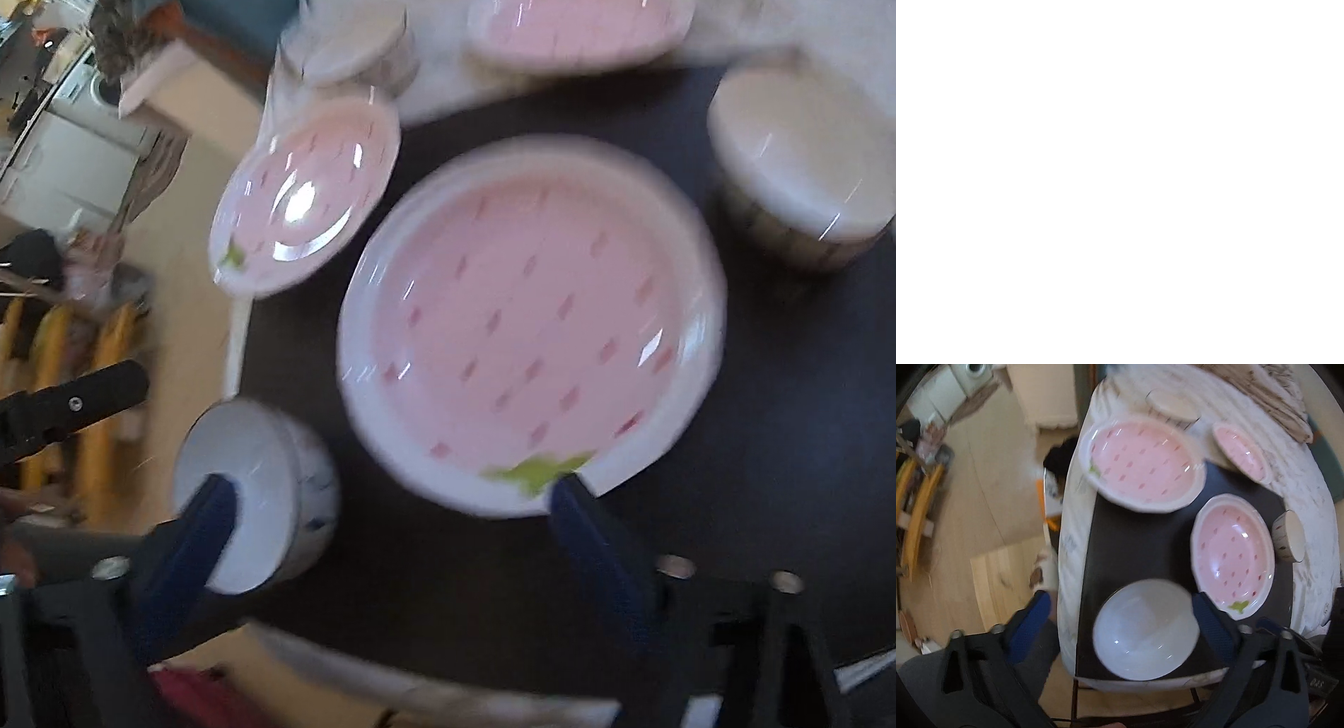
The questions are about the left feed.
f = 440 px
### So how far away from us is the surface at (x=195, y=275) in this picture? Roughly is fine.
125 centimeters

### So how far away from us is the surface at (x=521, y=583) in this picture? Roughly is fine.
20 centimeters

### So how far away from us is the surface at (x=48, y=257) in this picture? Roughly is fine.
134 centimeters

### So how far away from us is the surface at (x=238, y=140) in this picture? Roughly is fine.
84 centimeters

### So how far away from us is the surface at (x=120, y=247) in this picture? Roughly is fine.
172 centimeters

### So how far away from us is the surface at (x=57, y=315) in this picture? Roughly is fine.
109 centimeters

